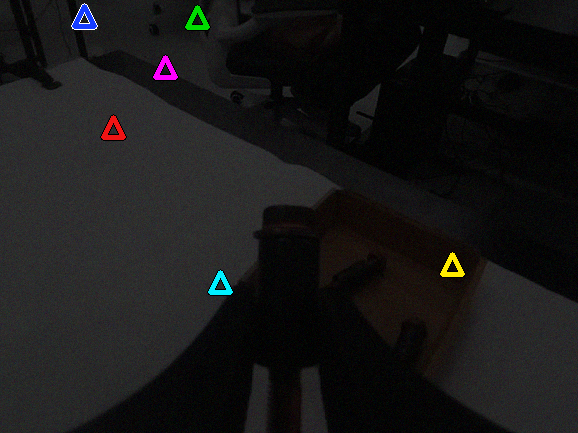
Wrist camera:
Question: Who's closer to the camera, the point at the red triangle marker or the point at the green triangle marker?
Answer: The point at the red triangle marker.

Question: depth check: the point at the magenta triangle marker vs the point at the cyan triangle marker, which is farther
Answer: The point at the magenta triangle marker.

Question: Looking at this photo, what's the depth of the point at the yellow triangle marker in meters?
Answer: ~0.41 meters.

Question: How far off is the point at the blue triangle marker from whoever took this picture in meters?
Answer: ~2.79 meters.

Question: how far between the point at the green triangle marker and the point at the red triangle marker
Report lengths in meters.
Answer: ~2.58 meters.

